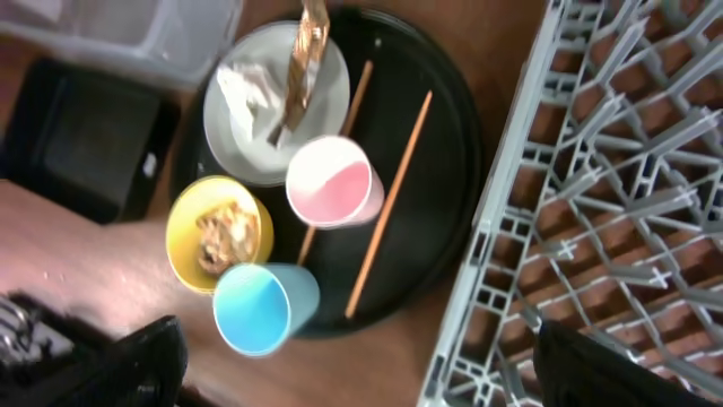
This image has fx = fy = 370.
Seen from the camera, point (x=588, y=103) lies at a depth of 323 millimetres.
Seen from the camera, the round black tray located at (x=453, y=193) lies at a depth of 358 millimetres.
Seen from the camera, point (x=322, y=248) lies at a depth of 395 millimetres.
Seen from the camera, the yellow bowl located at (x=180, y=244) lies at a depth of 407 millimetres.
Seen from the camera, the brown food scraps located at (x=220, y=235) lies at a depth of 408 millimetres.
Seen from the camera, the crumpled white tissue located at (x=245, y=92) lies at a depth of 405 millimetres.
